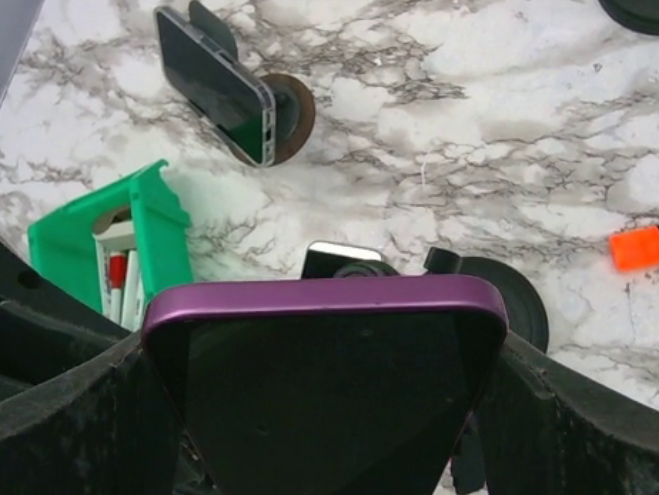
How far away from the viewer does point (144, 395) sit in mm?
112

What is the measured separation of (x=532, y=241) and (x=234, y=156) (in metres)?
0.284

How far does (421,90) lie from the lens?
48.7 centimetres

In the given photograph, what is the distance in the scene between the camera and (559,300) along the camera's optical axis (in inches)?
15.99

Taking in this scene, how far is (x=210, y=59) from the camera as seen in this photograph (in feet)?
1.391

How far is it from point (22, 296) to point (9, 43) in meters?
0.690

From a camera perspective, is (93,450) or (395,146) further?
(395,146)

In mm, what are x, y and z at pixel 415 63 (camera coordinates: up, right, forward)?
(163, 77, 496)

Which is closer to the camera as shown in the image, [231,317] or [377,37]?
[231,317]

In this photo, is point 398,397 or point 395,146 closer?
point 398,397

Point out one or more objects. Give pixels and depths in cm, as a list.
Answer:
- purple phone (325, 395): 12.3 cm
- green box (104, 231): 53.4 cm
- round holder (295, 119): 51.5 cm

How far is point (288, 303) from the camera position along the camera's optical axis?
0.335ft

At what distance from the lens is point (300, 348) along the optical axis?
109 millimetres

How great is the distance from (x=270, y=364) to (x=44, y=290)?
0.376 feet

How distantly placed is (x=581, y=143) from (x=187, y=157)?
14.29 inches

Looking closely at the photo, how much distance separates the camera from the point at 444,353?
0.112 metres

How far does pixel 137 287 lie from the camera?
52.7 cm

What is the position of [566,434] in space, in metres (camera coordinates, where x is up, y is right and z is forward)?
(-0.027, 0.034, 0.078)
